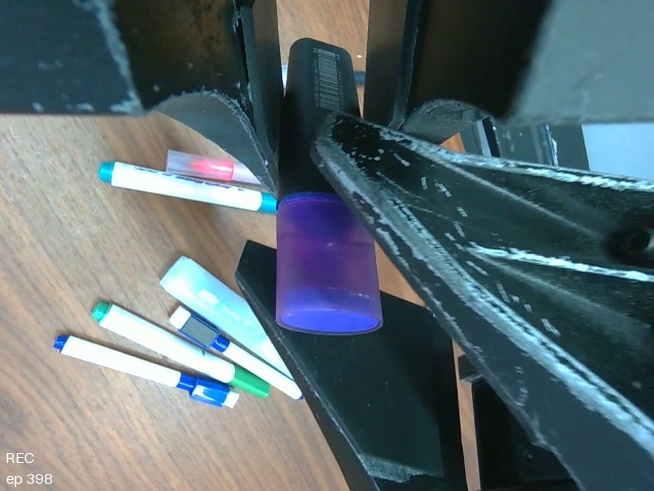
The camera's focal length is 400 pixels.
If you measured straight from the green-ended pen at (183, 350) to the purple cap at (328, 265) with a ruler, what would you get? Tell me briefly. Just about 184 mm.
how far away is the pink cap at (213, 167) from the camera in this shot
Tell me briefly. Estimated at 241 mm.
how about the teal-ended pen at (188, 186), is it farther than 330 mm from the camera No
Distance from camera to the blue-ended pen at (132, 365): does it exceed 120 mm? Yes
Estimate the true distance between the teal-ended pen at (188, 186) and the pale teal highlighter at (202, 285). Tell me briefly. roughly 60 mm
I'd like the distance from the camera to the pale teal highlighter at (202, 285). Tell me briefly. Estimated at 242 mm.
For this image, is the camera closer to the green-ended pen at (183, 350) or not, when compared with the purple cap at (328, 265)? No
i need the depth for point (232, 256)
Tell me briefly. Roughly 262 mm from the viewpoint.
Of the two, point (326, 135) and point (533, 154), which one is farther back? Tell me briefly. Point (533, 154) is more distant.
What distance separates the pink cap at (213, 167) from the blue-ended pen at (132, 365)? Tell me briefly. They're about 126 mm apart.
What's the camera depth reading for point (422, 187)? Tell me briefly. 76 mm from the camera.
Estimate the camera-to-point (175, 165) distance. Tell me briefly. Its depth is about 233 mm.
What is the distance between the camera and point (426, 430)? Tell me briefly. It's roughly 110 mm from the lens.
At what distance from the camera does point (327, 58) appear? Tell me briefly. Approximately 134 mm.
